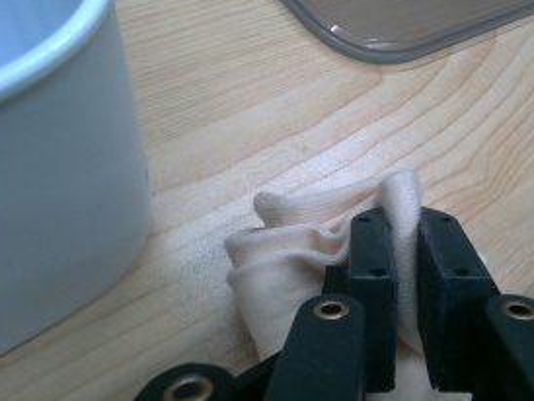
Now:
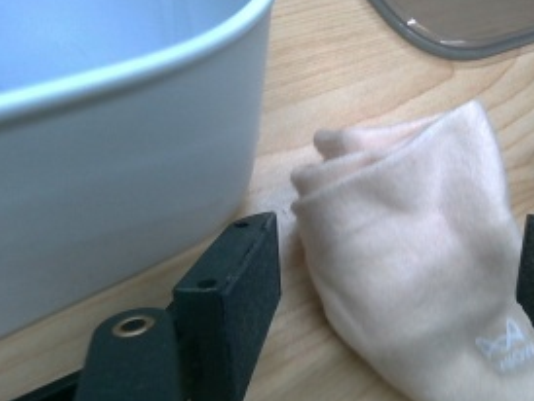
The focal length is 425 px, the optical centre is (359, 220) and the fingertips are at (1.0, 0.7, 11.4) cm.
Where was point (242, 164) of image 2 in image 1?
[130, 209]
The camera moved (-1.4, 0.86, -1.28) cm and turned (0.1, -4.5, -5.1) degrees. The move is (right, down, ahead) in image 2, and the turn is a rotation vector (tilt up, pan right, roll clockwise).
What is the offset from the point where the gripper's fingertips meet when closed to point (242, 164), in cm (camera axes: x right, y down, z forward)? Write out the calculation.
Match in image 1: (130, 209)
Lens distortion: small
Corrected for the turn = (130, 209) rotated by (-0.1, 4.5, 5.1) degrees = (173, 192)
Disparity in x = 173 − 242 = -69 px
Pixels from centre = 173 − 359 = -186 px
Depth = (focal length × move right − pixels from centre × move ahead) ÷ disparity = (425 × (-1.4) − (-186) × (-1.28)) ÷ (-69) = (-595 − 238.08) ÷ (-69) = -833.08 ÷ (-69) = 12.1 cm
Right of the camera = (x − centre x) × depth ÷ focal length = (242 − 359) × 12.1 ÷ 425 = -3.3 cm
Down from the camera = (y − centre y) × depth ÷ focal length = (164 − 220) × 12.1 ÷ 425 = -1.6 cm
From the fingertips = (right, down, depth) − fingertips = (-3.3, -1.6, 12.1) − (1.0, 0.7, 11.4) = (-4.3, -2.3, 0.7) cm
If I closed now, would that point be between the fingertips? no
